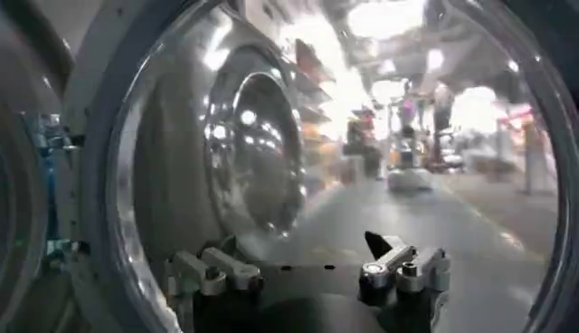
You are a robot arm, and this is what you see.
Input: How far into the scene is point [79, 91], counting from the camera? Report lengths in cm.
Output: 16.4 centimeters.
